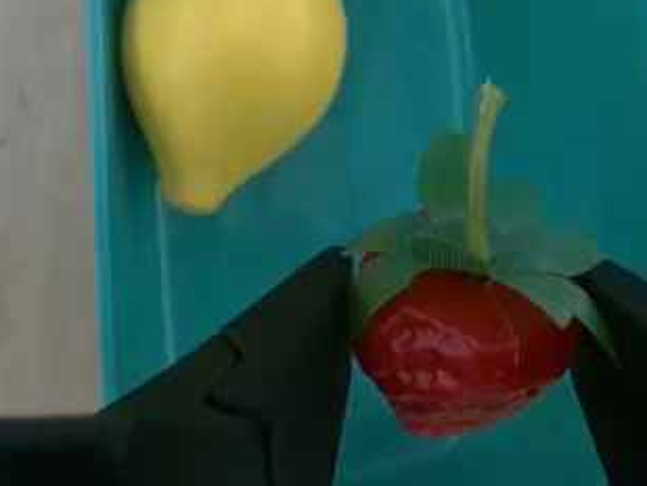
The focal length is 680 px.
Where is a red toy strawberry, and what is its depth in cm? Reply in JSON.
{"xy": [472, 308], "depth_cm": 8.2}
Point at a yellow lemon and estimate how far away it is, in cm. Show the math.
Position in the image: (235, 13)
Opposite edges: (133, 100), (342, 9)
Size in pixels = √((342 − 133)² + (100 − 9)²) = 228 px
True size ≈ 4.2 cm
Depth = focal length × true size / size in pixels = 680 × 4.2 / 228 = 12.5 cm
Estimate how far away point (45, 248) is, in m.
0.140
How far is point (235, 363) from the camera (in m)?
0.068
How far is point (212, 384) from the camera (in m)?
0.064
